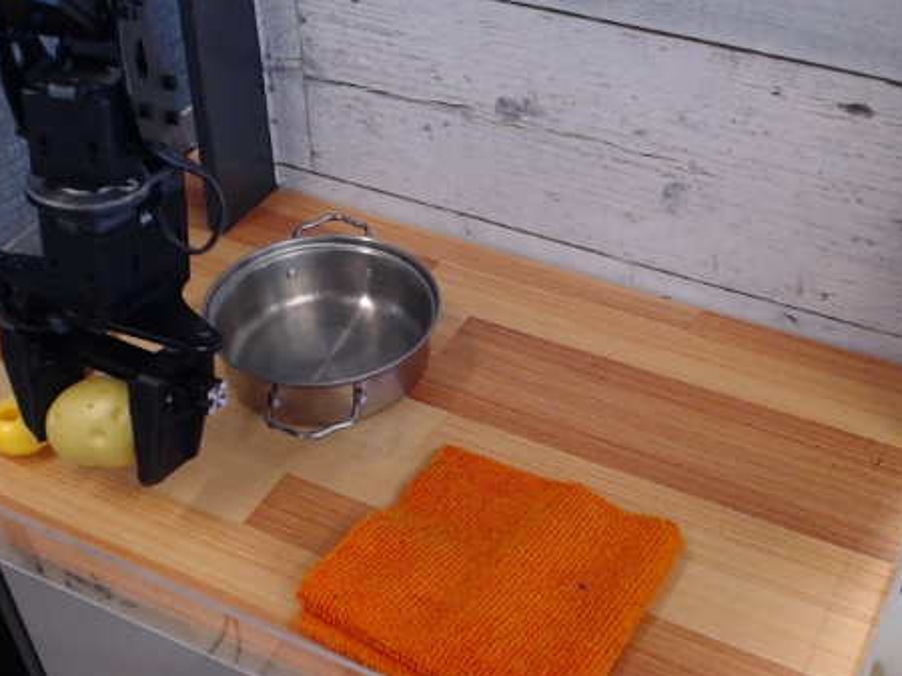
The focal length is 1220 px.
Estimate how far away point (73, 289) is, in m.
0.417
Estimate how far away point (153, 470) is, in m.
0.442
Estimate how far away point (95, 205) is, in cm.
38.9
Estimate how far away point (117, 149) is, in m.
0.389
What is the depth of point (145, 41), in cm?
37.8
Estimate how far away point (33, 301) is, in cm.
44.6
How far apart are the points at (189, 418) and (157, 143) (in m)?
0.102
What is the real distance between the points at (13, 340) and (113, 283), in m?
0.056
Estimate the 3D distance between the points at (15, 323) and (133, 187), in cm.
7.8
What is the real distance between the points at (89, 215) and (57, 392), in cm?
9.9
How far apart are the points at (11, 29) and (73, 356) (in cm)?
11.7
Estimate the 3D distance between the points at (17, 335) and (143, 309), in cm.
5.2
